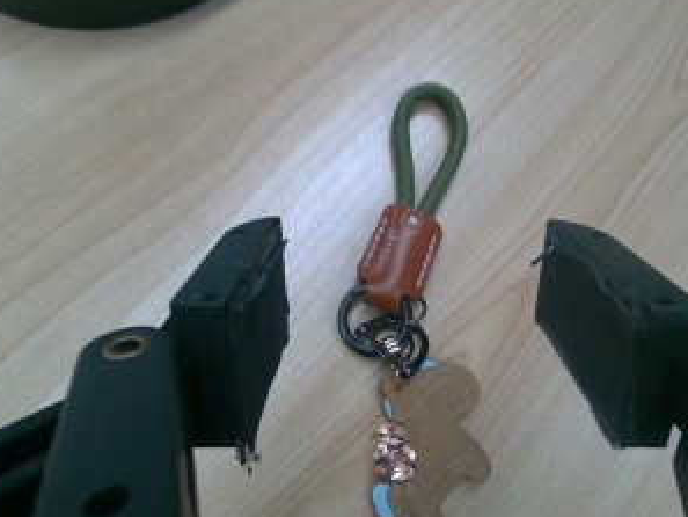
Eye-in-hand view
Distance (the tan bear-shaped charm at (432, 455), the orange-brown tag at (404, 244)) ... 0.07 meters
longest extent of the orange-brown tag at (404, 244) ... 0.04 meters
